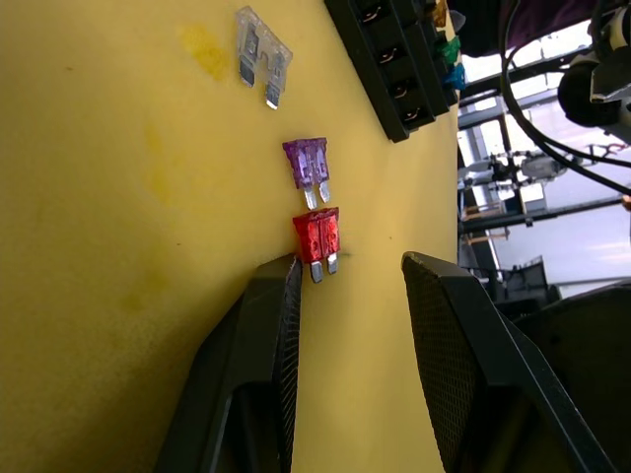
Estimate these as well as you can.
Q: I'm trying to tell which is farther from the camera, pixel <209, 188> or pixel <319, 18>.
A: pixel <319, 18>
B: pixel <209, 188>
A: A
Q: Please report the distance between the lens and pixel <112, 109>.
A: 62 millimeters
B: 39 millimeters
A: A
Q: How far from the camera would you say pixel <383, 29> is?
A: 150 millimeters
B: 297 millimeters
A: A
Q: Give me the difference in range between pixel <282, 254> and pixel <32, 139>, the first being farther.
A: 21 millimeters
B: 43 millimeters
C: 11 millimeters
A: B
